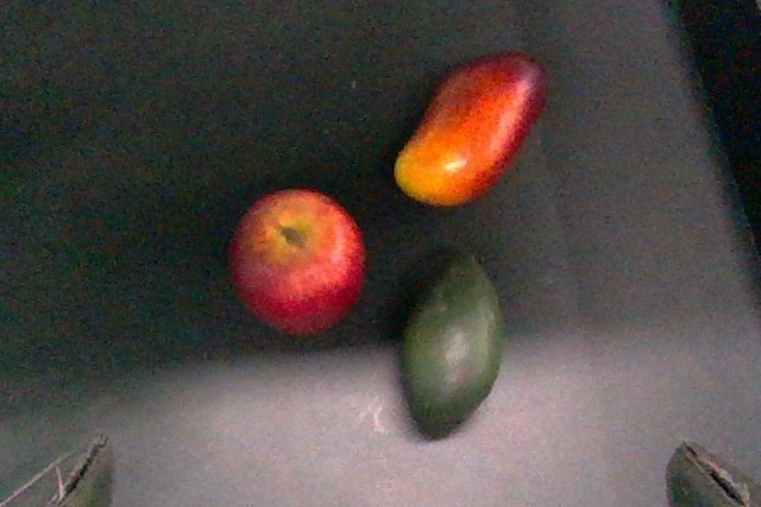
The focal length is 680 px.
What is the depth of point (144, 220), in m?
0.44
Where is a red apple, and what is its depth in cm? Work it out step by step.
Location: (298, 247)
Opposite edges: (297, 190), (297, 333)
Apparent size = 333 - 190 = 143 px
Real size ~ 8.0 cm
Distance from the camera = focal length * real size / apparent size = 680 * 8.0 / 143 = 38.0 cm
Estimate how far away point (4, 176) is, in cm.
44.7
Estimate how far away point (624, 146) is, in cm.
45.7
